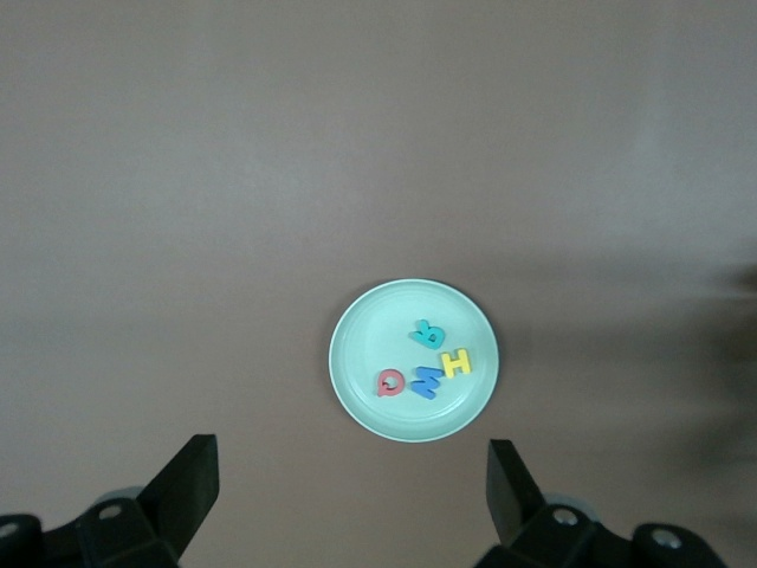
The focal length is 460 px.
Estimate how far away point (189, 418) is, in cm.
59.1
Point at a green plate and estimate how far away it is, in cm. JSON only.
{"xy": [382, 334], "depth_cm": 56.1}
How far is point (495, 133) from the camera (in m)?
0.525
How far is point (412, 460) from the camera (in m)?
0.586
